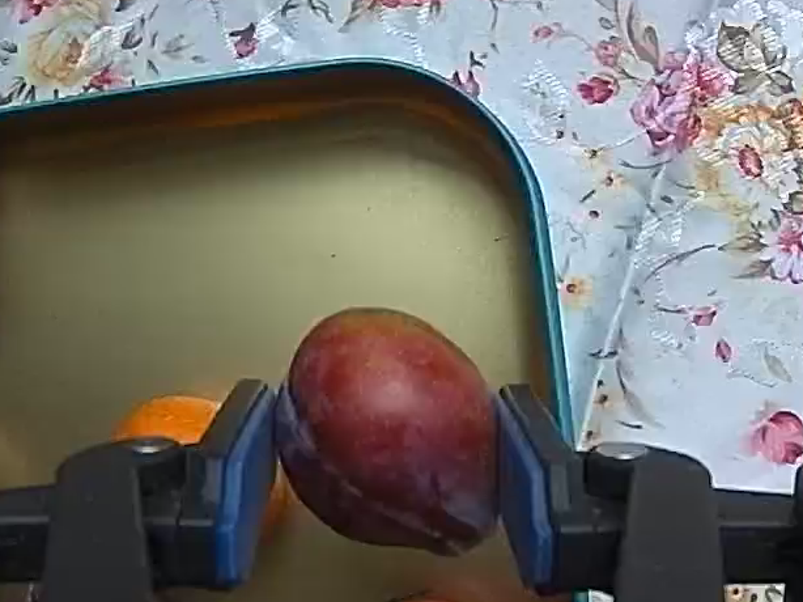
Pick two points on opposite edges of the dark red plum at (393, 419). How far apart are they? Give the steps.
True size ≈ 3.4 cm
Edge pixels: (377, 544), (408, 316)
Apparent size = √((408 − 377)² + (544 − 316)²) = 230 px
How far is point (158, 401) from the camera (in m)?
0.219
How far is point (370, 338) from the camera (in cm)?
13.9
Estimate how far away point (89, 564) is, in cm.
7.1
